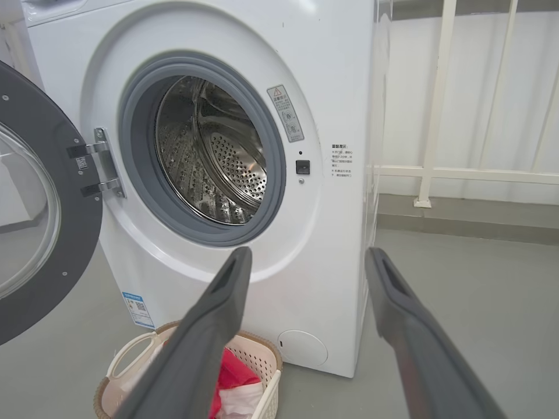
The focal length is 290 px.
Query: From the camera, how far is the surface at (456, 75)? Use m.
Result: approx. 1.004 metres
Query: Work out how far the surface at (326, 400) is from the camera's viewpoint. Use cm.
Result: approx. 54.6 centimetres
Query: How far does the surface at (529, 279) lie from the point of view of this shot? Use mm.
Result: approx. 811 millimetres
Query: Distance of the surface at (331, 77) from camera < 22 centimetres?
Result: no
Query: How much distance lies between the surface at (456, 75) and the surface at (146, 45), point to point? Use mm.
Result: approx. 1050 millimetres
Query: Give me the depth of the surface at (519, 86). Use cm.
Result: approx. 94.8 centimetres
